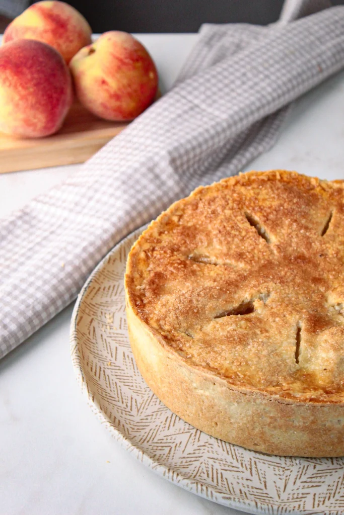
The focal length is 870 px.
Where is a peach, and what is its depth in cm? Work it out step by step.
Location: (115, 77)
Endpoints: (94, 42), (137, 115)
Span in the image = sqrt((137 - 94)^2 + (115 - 42)^2) = 85 px
True span ≈ 7.0 cm
Distance from the camera = focal length * true span / span in the image = 870 * 7.0 / 85 = 71.6 cm
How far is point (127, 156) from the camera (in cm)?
67.7
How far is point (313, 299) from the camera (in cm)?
54.0
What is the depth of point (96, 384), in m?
0.55
